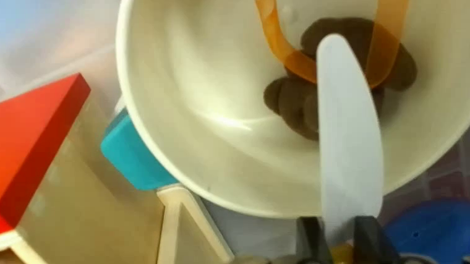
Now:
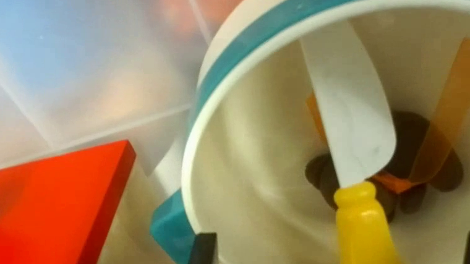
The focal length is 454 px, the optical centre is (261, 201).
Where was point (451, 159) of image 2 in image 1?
[402, 55]
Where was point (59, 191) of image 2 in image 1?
[10, 123]
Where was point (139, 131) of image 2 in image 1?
[91, 65]
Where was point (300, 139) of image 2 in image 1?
[256, 68]
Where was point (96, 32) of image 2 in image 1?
out of view
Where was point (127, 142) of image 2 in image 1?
[78, 75]
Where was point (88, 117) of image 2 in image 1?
[38, 54]
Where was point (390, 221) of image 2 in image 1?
hidden
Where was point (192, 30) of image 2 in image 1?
out of view
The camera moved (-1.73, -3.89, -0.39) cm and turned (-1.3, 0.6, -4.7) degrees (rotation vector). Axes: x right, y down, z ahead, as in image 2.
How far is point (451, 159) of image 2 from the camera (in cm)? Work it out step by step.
Same point in image 1: (402, 55)
Lens distortion: small
Corrected for the turn = (402, 55) rotated by (1.3, -0.6, 4.7) degrees = (410, 56)
Parallax in y = 56 - 159 = -103 px
Pixels from centre = 56 - 201 = -145 px
Depth = (focal length * move down - pixels from centre * move ahead) / parallax = (454 * (-3.89) - (-145) * (-0.39)) / (-103) = (-1766.06 - 56.55) / (-103) = -1822.61 / (-103) = 17.7 cm
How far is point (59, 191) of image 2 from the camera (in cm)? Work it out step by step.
Same point in image 1: (10, 123)
Lens distortion: small
Corrected for the turn = (10, 123) rotated by (1.3, -0.6, 4.7) degrees = (10, 91)
Parallax in y = 91 - 191 = -100 px
Pixels from centre = 91 - 201 = -110 px
Depth = (focal length * move down - pixels from centre * move ahead) / parallax = (454 * (-3.89) - (-110) * (-0.39)) / (-100) = (-1766.06 - 42.9) / (-100) = -1808.96 / (-100) = 18.1 cm
